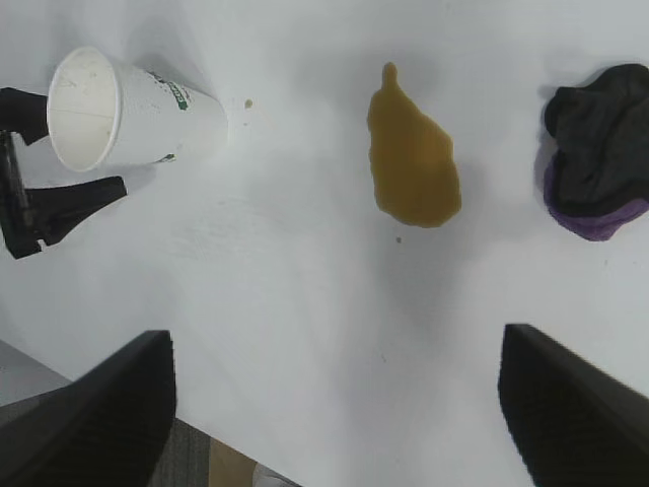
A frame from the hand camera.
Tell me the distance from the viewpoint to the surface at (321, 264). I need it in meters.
Approximately 0.393 m
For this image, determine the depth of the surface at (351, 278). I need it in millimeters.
Approximately 379 mm
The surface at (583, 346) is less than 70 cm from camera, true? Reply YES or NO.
YES
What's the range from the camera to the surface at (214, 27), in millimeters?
Approximately 445 mm
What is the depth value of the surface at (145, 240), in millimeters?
Approximately 499 mm
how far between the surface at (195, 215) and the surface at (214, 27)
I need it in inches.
Approximately 6.4 in
